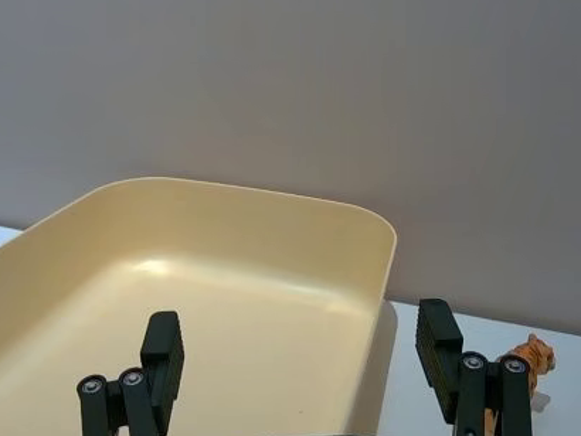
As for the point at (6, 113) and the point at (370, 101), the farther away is the point at (6, 113).
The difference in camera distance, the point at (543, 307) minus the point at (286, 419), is nine centimetres.
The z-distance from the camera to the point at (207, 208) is forty-six centimetres.
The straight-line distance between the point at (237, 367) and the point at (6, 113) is thirty-one centimetres.
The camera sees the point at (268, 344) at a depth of forty-one centimetres.
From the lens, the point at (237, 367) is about thirty-nine centimetres away.
